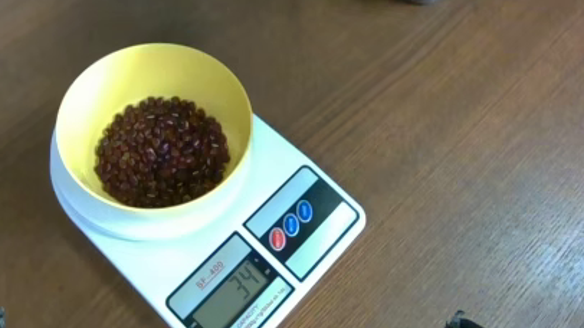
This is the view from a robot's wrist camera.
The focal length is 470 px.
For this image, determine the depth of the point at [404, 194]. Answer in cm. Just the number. 37.6
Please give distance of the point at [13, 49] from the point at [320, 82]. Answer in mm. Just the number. 273
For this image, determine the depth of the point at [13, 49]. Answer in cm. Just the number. 38.6
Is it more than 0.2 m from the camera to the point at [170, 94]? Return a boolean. True
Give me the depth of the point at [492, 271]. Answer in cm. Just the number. 35.8
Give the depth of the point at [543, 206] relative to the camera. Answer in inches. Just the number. 15.3
